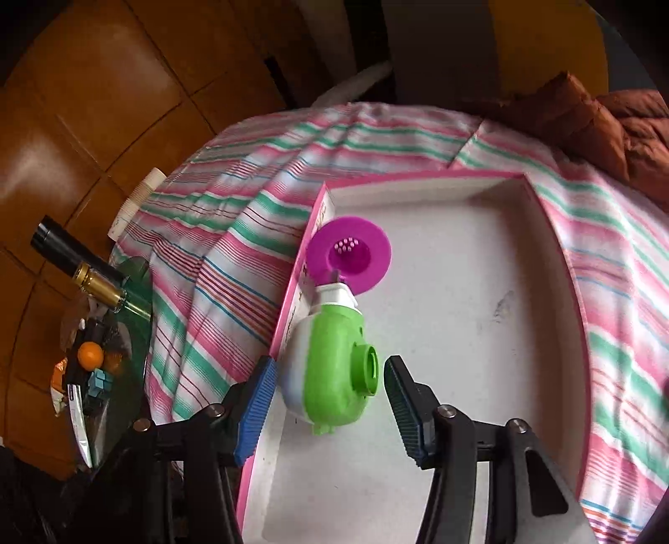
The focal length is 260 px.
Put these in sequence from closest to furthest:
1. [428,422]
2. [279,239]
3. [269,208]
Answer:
[428,422], [279,239], [269,208]

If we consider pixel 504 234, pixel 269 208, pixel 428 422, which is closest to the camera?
pixel 428 422

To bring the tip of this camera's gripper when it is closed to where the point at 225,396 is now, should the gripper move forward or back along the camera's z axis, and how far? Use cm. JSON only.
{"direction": "back", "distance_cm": 4.4}

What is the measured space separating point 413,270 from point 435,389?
85mm

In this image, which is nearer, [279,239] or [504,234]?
[504,234]

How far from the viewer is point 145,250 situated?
0.371 metres

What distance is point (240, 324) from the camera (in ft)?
0.698

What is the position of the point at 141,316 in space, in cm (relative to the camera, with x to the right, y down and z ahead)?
(-25.5, 3.2, 28.1)

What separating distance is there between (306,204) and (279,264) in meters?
0.079

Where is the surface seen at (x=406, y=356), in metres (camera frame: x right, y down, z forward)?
(0.047, 0.039, 0.150)

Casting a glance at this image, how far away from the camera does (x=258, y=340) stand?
196 millimetres

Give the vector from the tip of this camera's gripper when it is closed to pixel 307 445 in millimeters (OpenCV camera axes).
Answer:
(-14, 59, 11)

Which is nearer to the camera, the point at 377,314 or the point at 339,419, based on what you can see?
the point at 339,419

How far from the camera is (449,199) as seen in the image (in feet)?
0.638

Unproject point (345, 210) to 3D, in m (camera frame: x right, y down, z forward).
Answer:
(0.016, -0.077, 0.231)

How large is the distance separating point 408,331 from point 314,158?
0.262 metres

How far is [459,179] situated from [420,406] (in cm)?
18.4

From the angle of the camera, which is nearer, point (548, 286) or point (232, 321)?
point (548, 286)

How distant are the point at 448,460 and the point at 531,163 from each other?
301 millimetres

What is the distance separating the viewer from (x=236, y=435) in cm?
6.7

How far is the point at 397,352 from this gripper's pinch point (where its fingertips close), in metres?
0.048

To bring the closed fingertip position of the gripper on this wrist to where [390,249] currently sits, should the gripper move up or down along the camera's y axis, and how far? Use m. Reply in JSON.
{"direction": "up", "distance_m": 0.066}

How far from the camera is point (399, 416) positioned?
87mm

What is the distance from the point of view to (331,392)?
11.0 centimetres

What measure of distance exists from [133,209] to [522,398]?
0.856 metres

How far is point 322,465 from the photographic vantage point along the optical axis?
0.131m

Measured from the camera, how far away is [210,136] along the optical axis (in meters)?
0.717
